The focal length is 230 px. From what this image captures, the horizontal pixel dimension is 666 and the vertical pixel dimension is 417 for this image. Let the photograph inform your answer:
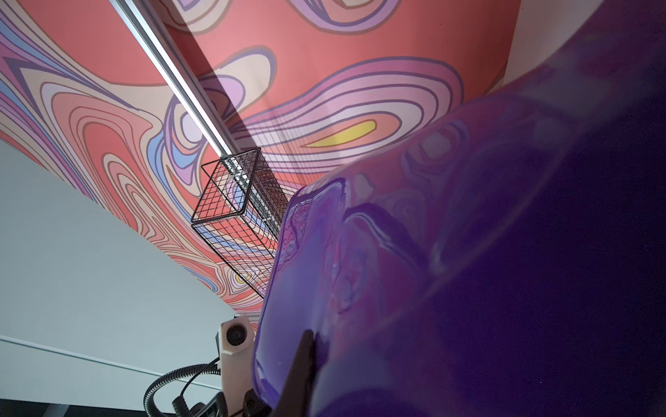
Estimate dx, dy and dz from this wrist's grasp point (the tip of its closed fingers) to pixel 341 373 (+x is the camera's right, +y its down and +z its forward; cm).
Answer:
(0.5, -0.4, -2.5)

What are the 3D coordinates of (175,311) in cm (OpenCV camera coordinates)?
(-54.9, 36.2, 87.9)

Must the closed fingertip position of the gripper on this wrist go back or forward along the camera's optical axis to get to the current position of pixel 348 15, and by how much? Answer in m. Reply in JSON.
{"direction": "forward", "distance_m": 0.219}

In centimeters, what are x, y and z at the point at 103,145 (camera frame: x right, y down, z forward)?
(-46.5, -12.4, 49.7)

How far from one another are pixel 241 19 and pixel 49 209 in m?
0.692

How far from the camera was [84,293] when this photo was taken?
668 millimetres

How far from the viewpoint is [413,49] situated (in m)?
0.335

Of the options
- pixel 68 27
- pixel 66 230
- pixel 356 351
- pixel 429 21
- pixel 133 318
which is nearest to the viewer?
pixel 356 351

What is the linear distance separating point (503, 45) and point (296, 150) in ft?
1.155

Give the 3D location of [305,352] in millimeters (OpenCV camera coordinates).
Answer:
(-5, 45, 78)

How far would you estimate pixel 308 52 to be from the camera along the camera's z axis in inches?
13.79

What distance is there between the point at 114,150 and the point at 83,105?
0.318 ft

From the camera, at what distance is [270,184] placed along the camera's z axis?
1.763ft

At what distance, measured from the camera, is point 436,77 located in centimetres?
35.7

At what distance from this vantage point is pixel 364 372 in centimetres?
6.4

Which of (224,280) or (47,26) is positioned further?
(224,280)

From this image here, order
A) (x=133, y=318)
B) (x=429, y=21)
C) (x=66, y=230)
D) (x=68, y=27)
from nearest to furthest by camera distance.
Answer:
(x=429, y=21) → (x=68, y=27) → (x=66, y=230) → (x=133, y=318)

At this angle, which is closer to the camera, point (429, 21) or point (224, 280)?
point (429, 21)

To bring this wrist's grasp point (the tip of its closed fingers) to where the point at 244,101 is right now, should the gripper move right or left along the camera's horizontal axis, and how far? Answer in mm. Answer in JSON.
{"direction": "left", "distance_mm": 135}

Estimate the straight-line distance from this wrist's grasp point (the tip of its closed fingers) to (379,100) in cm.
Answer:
38.2

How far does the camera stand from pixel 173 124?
1.483 ft

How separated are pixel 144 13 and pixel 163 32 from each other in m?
0.025

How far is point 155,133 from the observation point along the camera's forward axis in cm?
46.9

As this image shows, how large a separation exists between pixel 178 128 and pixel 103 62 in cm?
13.2

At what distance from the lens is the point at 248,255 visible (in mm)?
778

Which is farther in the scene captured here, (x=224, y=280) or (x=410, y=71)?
(x=224, y=280)

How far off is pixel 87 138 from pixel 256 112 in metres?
0.374
